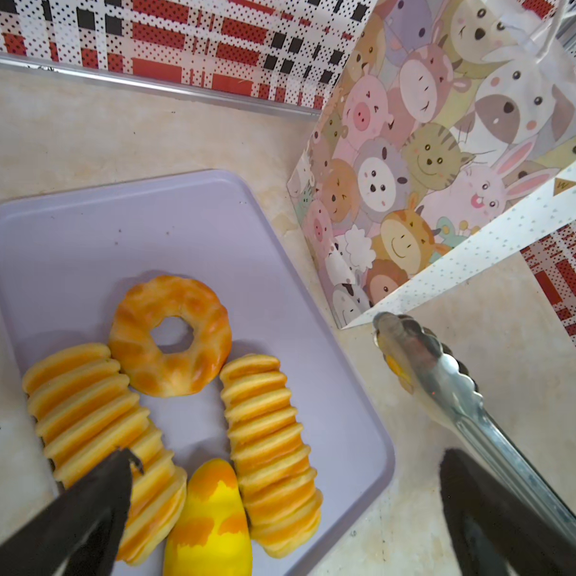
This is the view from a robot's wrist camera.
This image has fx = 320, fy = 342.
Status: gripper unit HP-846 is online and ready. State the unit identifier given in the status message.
The unit identifier is HP-846.

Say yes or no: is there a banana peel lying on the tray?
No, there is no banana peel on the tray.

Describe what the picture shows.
A pale purple tray holding several bread-like items sits on a beige surface, beside metal tongs, a bag printed with cartoon animals and a red, black and white checked pattern.

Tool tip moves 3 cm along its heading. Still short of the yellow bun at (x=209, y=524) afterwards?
Yes

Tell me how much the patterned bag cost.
I can't tell what the bag cost from the photo.

